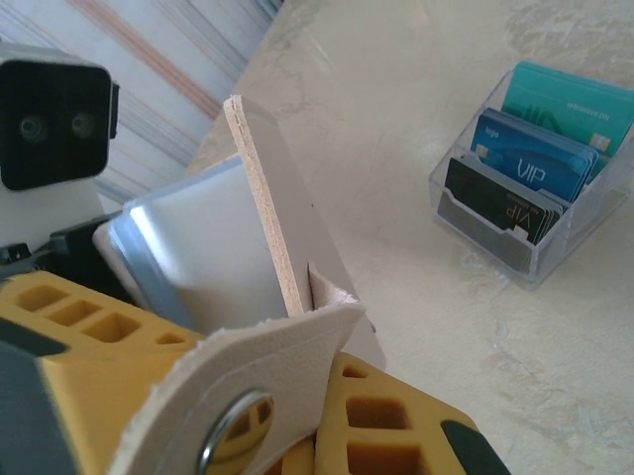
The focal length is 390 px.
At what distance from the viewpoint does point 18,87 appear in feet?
0.40

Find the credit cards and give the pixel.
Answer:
[540, 158]

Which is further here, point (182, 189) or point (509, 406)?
point (509, 406)

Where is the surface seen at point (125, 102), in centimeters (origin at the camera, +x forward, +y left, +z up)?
(63.4, 31.0, 21.7)

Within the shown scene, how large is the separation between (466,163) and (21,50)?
0.886ft

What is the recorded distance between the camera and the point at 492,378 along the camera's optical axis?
0.27 m

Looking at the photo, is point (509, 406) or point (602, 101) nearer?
point (602, 101)

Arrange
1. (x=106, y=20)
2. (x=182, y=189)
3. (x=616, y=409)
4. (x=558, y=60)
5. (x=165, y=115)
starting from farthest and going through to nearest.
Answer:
(x=165, y=115), (x=106, y=20), (x=558, y=60), (x=616, y=409), (x=182, y=189)

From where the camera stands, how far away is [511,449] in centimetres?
24.7

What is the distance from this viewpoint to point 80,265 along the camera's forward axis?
5.59 inches

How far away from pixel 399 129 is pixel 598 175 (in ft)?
0.71

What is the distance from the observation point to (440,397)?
285 millimetres

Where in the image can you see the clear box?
[495, 252]

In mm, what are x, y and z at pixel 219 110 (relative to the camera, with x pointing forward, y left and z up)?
(743, 182, 239)

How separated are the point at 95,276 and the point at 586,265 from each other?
29.5 cm

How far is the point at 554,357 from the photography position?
0.26 meters

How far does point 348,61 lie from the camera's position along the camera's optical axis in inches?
20.69

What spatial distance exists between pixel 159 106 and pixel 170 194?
627 millimetres

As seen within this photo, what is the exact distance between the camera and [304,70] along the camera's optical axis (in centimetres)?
58.0
